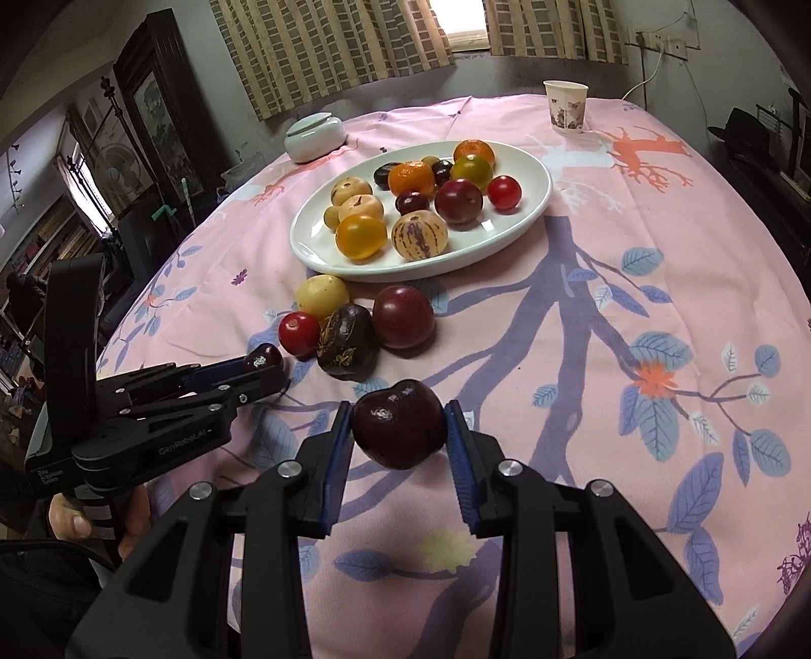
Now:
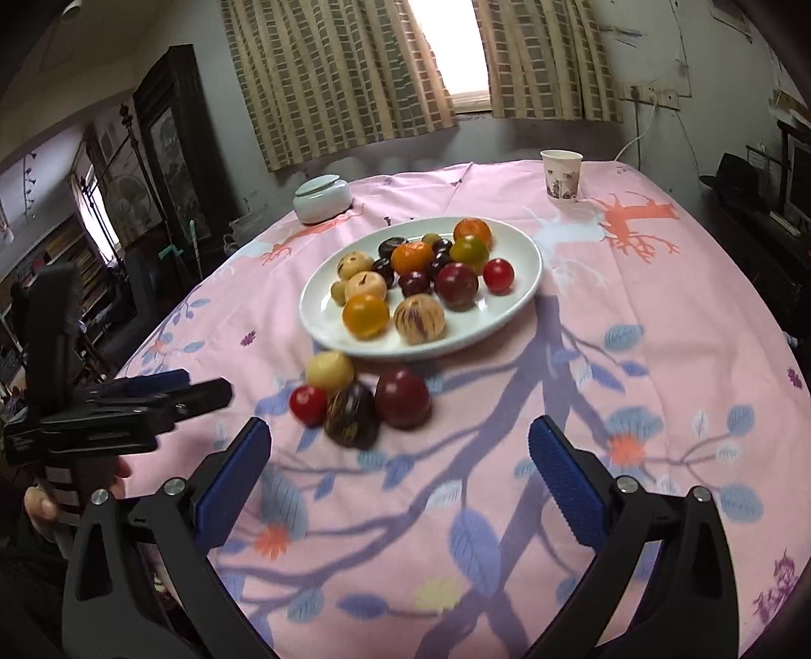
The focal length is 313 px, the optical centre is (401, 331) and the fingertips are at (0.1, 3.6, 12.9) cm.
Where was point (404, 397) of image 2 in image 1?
[405, 314]
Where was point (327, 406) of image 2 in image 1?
[320, 333]
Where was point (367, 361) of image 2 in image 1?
[363, 283]
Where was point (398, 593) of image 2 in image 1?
[403, 549]
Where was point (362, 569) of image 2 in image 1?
[363, 520]
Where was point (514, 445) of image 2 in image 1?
[532, 371]
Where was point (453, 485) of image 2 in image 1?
[464, 417]
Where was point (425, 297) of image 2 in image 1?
[425, 212]
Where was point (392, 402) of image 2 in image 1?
[392, 319]
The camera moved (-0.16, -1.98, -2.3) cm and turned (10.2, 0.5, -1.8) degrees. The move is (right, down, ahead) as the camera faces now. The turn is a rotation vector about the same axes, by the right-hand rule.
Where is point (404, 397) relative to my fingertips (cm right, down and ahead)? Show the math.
Same point in image 1: (405, 314)
Lens distortion: small
Without the rotation = (405, 314) rotated by (-10.2, -0.5, 1.8) degrees = (402, 370)
Parallax in y = 370 - 397 = -27 px
Pixels from centre = 370 - 331 = 39 px
Depth = (focal length × move down - pixels from centre × move ahead) / parallax = (313 × (-1.98) - 39 × (-2.3)) / (-27) = (-619.74 - (-89.7)) / (-27) = -530.04 / (-27) = 19.6 cm
Right of the camera = (x - centre x) × depth / focal length = (404 - 401) × 19.6 / 313 = 0.2 cm
Down from the camera = (y - centre y) × depth / focal length = (397 - 331) × 19.6 / 313 = 4.1 cm
Offset = (right, down, depth) - fingertips = (0.2, 4.1, 19.6) - (0.1, 3.6, 12.9) = (0.1, 0.5, 6.7) cm
Between the fingers? no
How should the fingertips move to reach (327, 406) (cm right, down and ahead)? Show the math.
Same point in image 1: (320, 333)
Lens distortion: too large to triangulate
Depth by eye ≈ 22.2 cm
Right of the camera ≈ -5.5 cm
Down from the camera ≈ 5.5 cm
Offset = (right, down, depth) - fingertips = (-5.5, 5.5, 22.2) - (0.1, 3.6, 12.9) = (-5.6, 1.9, 9.3) cm
Between the fingers? no
